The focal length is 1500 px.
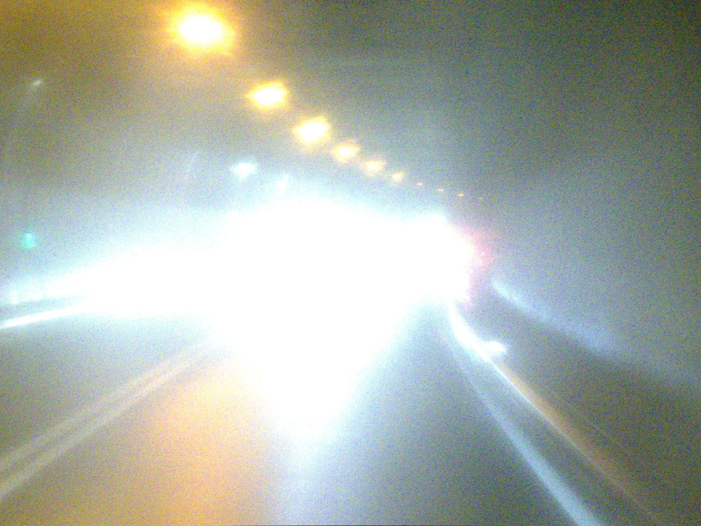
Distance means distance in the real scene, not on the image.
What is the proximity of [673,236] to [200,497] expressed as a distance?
7.57m

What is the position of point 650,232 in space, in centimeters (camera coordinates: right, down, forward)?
(321, -33, 1607)

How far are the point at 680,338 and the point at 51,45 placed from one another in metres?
14.0

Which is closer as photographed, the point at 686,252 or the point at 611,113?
the point at 686,252

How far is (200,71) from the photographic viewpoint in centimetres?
3138

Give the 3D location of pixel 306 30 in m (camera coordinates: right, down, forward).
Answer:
(-0.74, -3.95, 25.64)

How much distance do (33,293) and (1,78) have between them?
5.19 meters

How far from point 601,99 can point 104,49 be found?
11885mm

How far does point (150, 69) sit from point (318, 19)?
794 cm

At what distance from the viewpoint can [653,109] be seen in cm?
1571

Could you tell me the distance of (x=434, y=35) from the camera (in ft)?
83.6

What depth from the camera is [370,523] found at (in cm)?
840

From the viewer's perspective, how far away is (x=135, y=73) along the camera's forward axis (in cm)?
3138

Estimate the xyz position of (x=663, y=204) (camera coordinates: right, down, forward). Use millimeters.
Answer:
(3229, -594, 15505)

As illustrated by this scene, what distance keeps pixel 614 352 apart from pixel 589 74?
3.97m

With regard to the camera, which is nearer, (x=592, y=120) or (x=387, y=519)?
(x=387, y=519)

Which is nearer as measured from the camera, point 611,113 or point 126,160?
point 611,113

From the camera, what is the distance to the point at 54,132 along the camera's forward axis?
32.1 m

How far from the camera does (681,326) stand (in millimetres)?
14208

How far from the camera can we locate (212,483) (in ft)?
30.7

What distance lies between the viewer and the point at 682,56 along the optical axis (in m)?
13.9

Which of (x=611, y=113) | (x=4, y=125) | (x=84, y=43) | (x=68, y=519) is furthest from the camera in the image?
(x=4, y=125)

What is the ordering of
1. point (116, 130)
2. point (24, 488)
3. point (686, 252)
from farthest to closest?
point (116, 130) → point (686, 252) → point (24, 488)
